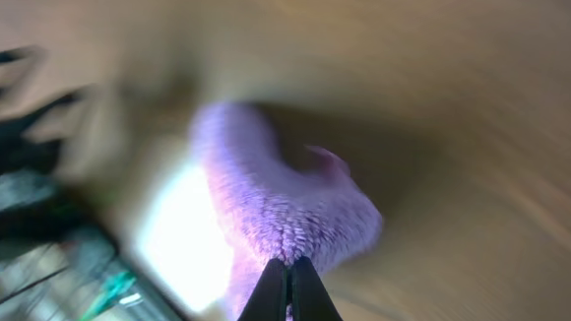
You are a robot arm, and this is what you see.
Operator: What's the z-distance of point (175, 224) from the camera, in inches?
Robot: Around 17.7 in.
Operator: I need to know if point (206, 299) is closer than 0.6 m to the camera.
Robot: Yes
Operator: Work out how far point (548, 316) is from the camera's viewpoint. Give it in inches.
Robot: Maybe 13.5 in.
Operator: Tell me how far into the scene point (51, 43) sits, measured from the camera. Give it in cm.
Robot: Estimated at 49.7 cm.
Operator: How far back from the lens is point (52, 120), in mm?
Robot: 334 mm, roughly.
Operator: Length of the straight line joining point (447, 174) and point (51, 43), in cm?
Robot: The distance is about 60.2 cm.
